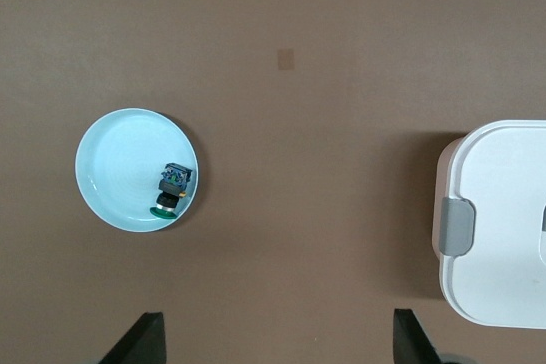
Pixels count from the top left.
* **the box at (x=523, y=228) side relative to gripper (left/right):** right
* **the blue-green component at (x=171, y=187) L/R of the fingertips:** left
* **the blue-green component at (x=171, y=187) along-axis offset from the jaw tips:** 0.396 m
* **forward distance from the jaw tips along the gripper's pointing direction to the box at (x=523, y=228):** 0.263 m
